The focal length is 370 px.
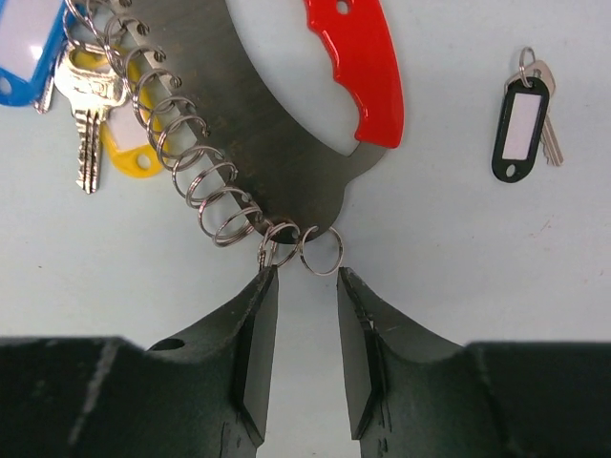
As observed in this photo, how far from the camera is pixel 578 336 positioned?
221 millimetres

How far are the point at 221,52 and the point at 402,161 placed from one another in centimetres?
8.8

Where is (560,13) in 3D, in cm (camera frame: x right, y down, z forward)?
(11.4, -9.9, 16.7)

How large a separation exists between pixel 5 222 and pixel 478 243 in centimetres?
20.7

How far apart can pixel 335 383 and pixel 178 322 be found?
85 mm

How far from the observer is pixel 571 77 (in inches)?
6.95

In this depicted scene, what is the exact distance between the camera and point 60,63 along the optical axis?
0.417ft

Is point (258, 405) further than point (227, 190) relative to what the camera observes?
No

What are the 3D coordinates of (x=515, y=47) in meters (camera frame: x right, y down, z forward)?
(0.092, -0.083, 0.166)

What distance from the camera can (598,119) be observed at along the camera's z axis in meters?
0.186

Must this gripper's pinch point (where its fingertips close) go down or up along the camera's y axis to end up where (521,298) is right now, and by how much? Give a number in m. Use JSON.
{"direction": "down", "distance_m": 0.020}

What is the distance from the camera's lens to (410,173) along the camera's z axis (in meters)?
0.170

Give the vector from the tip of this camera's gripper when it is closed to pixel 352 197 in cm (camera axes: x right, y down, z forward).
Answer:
(2.0, -3.2, 1.8)

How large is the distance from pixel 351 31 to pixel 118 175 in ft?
0.351

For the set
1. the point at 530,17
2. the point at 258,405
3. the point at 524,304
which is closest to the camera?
the point at 258,405

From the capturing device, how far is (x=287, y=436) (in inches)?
7.56

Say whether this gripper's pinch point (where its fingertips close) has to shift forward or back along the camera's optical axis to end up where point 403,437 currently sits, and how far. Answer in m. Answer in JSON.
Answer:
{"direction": "back", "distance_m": 0.092}

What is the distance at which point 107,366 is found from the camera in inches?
1.30

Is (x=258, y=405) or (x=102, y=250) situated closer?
(x=258, y=405)

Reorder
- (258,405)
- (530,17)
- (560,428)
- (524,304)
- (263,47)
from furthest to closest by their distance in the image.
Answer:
1. (524,304)
2. (530,17)
3. (263,47)
4. (258,405)
5. (560,428)

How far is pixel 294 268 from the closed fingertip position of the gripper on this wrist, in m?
0.021

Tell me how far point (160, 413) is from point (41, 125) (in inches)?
5.30

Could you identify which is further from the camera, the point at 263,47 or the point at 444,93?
the point at 444,93

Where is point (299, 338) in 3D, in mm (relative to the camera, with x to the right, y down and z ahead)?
(-5, 51, 179)

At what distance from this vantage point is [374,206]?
171mm

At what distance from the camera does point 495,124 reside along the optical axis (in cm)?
17.4

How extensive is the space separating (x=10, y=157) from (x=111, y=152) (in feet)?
0.113
